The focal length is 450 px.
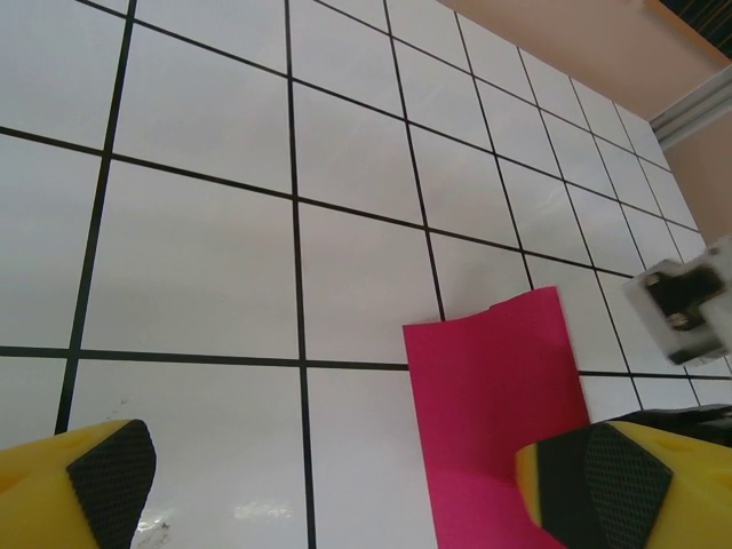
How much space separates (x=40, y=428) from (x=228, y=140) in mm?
171

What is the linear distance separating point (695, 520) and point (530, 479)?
147 mm

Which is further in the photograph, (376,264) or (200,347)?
(376,264)

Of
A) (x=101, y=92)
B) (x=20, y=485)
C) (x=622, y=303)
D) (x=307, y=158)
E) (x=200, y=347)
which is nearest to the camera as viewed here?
(x=20, y=485)

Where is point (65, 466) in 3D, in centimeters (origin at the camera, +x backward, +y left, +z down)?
(-7.2, 4.8, 3.0)

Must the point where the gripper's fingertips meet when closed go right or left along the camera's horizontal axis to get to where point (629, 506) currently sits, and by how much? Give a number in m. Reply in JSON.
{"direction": "right", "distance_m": 0.046}

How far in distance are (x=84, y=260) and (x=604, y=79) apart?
0.687 meters

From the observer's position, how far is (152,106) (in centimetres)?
24.4

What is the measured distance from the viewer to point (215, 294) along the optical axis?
220mm

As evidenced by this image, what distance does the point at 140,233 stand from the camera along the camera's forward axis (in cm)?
21.3

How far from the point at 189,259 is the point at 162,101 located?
9.7 cm

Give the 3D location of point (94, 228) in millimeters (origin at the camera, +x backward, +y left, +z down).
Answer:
(-203, 122, -22)

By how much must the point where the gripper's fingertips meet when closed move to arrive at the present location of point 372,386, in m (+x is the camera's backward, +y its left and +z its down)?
(-0.151, -0.003, 0.025)

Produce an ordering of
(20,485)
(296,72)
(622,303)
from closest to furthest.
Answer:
(20,485) < (296,72) < (622,303)

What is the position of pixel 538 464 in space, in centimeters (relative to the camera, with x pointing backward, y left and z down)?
(-19.6, -7.6, 8.2)

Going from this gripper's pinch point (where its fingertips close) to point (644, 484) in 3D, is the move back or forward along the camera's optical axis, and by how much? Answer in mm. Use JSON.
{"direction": "back", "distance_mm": 17}

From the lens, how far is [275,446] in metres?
0.205

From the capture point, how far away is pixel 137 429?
9.0 centimetres

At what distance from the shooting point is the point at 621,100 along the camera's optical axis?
26.10 inches

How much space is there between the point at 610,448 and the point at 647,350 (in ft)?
1.282

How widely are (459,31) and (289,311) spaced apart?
1.291 ft

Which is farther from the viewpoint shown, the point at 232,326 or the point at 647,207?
the point at 647,207

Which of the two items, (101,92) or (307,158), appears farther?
(307,158)

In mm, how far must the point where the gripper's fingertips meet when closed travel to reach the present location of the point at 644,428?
52

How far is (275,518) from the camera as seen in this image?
0.192 m

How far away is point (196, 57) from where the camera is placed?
0.900 feet

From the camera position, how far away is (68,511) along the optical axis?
0.070m
